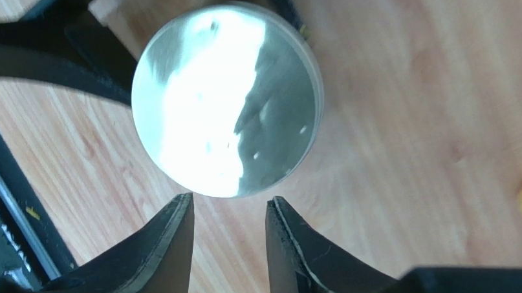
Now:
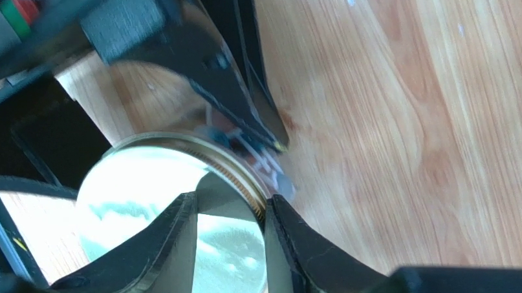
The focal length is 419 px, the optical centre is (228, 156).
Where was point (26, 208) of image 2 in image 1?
[43, 167]
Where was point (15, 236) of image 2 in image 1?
[28, 205]
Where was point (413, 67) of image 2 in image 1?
out of view
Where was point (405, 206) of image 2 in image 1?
[401, 106]
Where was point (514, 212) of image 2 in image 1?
[493, 97]
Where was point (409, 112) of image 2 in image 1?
[396, 19]
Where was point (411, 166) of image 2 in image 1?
[403, 68]
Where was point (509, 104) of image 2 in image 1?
[478, 0]
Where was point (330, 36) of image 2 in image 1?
out of view
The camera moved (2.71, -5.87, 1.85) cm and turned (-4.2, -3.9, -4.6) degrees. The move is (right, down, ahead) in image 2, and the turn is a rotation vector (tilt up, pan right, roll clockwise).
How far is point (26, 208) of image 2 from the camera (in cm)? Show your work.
In image 1: (43, 167)
Lens distortion: small
With the camera's turn undone = (43, 167) rotated by (4.2, 3.9, 4.6) degrees = (77, 123)
Shift in y = 123 − 208 = -85 px
Pixels from centre = 123 − 156 = -33 px
Depth = (focal length × move down − pixels from centre × move ahead) ÷ shift = (419 × (-5.87) − (-33) × 1.85) ÷ (-85) = (-2459.53 − (-61.05)) ÷ (-85) = -2398.48 ÷ (-85) = 28.2 cm
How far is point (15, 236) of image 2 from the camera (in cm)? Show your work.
In image 1: (28, 205)
Lens distortion: small
With the camera's turn undone = (28, 205) rotated by (4.2, 3.9, 4.6) degrees = (61, 159)
Shift in y = 159 − 236 = -77 px
Pixels from centre = 159 − 156 = 3 px
Depth = (focal length × move down − pixels from centre × move ahead) ÷ shift = (419 × (-5.87) − 3 × 1.85) ÷ (-77) = (-2459.53 − 5.55) ÷ (-77) = -2465.08 ÷ (-77) = 32.0 cm
